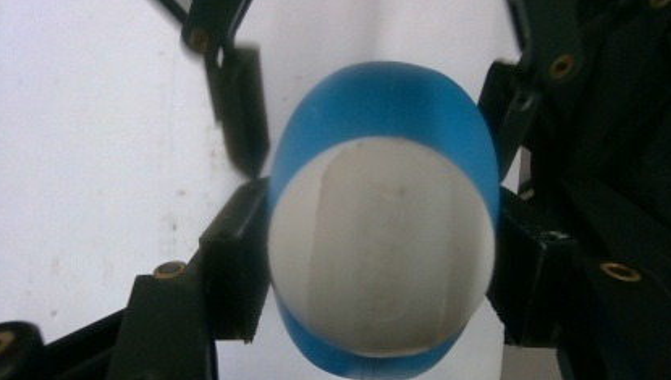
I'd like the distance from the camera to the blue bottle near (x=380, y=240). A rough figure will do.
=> Depth: 7cm.
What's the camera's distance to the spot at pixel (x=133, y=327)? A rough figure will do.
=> Estimated at 6cm.
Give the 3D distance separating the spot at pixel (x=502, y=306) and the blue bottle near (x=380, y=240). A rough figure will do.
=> Close to 4cm.
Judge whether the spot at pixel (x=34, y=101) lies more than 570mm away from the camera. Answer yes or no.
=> no
